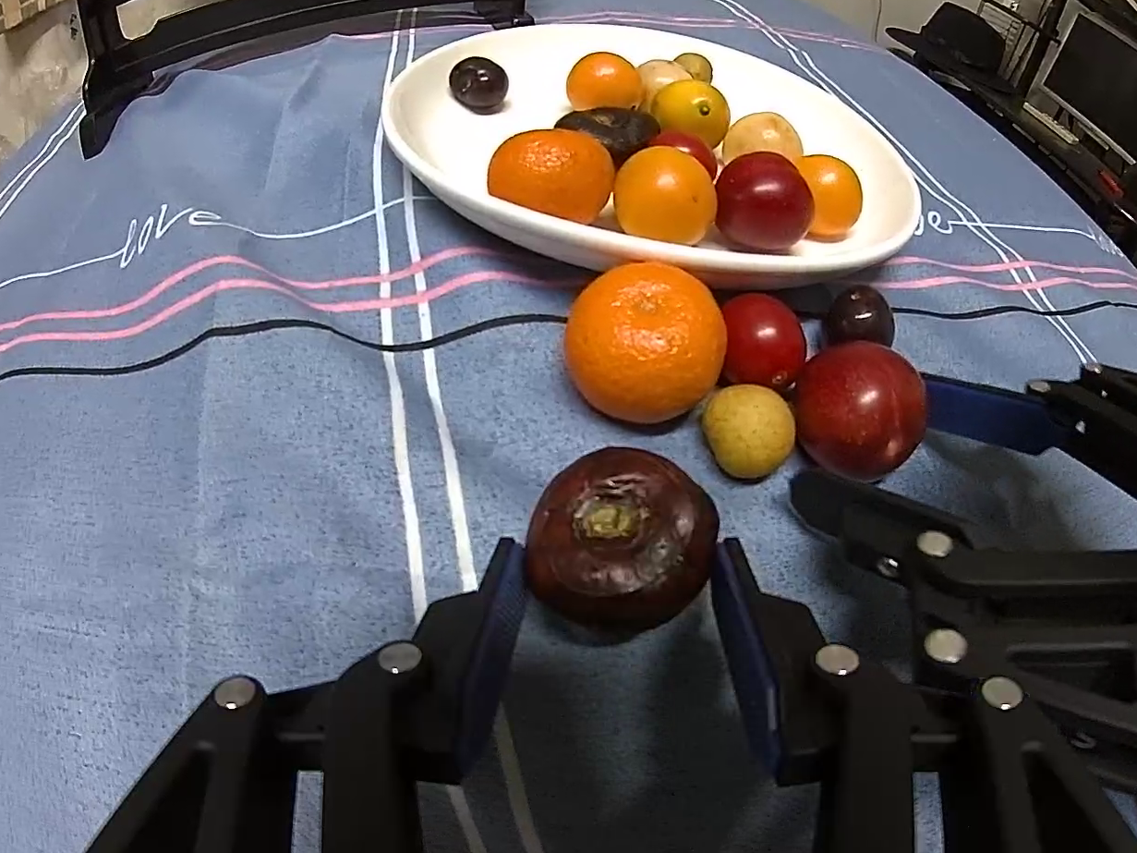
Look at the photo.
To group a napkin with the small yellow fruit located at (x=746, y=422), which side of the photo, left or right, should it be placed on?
right
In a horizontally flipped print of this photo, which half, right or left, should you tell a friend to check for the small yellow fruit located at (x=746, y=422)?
left
